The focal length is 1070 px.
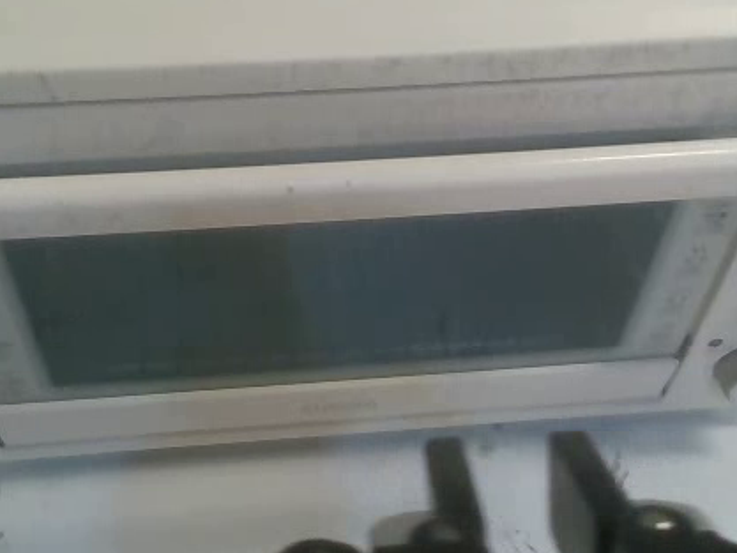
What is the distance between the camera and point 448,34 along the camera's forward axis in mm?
436

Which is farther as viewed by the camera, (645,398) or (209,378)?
(645,398)

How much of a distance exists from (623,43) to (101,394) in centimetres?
33.8

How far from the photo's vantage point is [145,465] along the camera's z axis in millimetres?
655

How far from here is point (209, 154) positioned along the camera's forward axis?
44.8cm

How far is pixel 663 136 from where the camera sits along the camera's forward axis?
475mm

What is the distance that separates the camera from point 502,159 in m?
0.417

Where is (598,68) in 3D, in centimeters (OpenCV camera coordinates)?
(9.3, -8.5, 44.5)

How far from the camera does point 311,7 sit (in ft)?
1.451

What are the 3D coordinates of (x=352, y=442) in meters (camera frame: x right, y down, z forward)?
(-0.010, 0.105, 0.670)

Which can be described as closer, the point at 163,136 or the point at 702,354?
the point at 163,136

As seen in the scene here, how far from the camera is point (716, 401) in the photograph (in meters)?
0.659

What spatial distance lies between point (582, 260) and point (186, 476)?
275 millimetres

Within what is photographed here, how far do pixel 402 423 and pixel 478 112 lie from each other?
0.263 metres

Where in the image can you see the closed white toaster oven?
[320,161]

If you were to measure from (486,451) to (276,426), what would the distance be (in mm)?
133

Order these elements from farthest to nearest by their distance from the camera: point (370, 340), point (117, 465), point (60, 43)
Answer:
point (117, 465) → point (370, 340) → point (60, 43)

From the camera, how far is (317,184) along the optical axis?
0.404 m
